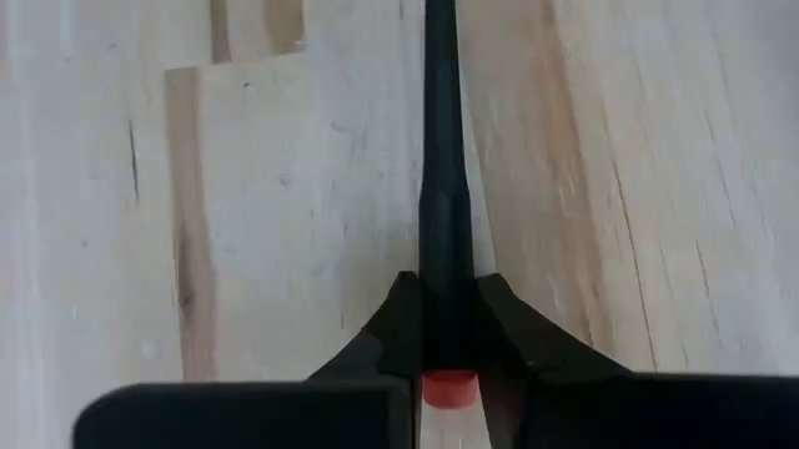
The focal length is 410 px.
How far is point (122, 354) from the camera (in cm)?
11.2
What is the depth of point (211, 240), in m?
0.114
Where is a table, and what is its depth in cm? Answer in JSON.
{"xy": [287, 187], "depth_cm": 11.5}
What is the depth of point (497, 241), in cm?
11.2
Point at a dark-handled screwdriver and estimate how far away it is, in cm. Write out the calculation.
Pixel: (442, 187)
Endpoints: (422, 183), (467, 183)
Span in pixels = 467 - 422 = 45 px
Physical span ~ 1.2 cm
Distance from the camera = focal length * physical span / span in pixels = 410 * 1.2 / 45 = 10.9 cm
